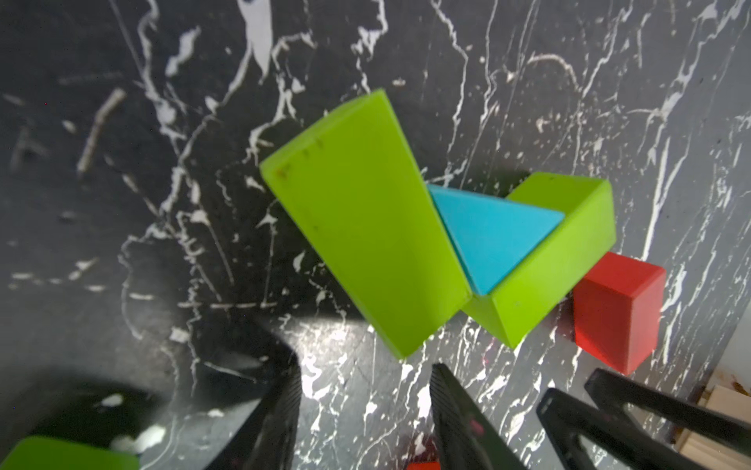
Find the gripper-frame vertical offset from the pointing axis to the teal triangle at x=491, y=241.
A) down by 5 centimeters
B) up by 5 centimeters
B
Depth estimate for the teal triangle at x=491, y=241, please.
A) 7 centimeters
B) 5 centimeters
C) 3 centimeters
A
Find the left/right offset of the teal triangle at x=491, y=241 relative to the tips of the gripper.
A) right by 3 centimeters
B) left by 3 centimeters
A
